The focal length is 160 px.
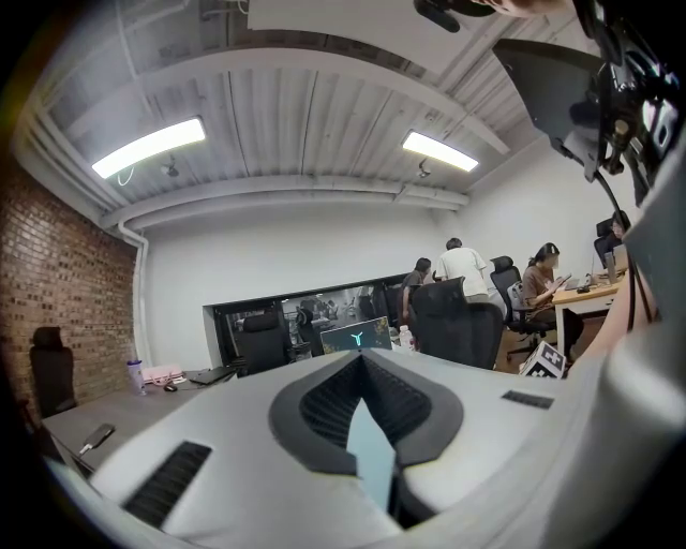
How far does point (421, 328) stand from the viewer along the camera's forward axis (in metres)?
0.82

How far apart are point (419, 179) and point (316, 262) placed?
2177 mm

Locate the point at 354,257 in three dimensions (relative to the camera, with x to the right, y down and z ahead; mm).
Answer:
(120, -223, 2279)

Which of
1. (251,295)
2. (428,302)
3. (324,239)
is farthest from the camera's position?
(324,239)

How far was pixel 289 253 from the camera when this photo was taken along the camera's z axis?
2.01 m

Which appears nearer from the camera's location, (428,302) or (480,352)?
(480,352)

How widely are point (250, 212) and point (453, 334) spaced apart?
244.3 centimetres

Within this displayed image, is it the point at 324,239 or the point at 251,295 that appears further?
the point at 324,239

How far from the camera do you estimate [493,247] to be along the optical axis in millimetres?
2047

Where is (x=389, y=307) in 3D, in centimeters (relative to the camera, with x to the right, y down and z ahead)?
(67.9, 52.2, 243.0)

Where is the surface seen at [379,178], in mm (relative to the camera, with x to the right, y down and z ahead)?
(525, -1464, 2252)

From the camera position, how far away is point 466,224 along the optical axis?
2409 millimetres

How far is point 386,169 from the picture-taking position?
207.5 cm

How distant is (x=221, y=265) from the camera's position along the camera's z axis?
66.90 inches

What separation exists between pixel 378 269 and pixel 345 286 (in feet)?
1.86

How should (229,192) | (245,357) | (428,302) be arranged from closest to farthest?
1. (428,302)
2. (229,192)
3. (245,357)

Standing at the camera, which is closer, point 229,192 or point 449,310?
point 449,310

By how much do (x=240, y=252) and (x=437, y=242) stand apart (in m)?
3.26

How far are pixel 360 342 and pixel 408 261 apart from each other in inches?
82.13

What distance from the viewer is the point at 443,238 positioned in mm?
2803

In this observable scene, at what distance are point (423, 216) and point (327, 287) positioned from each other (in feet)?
7.64

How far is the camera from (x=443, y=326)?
0.67 m

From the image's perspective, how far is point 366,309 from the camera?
2.36m
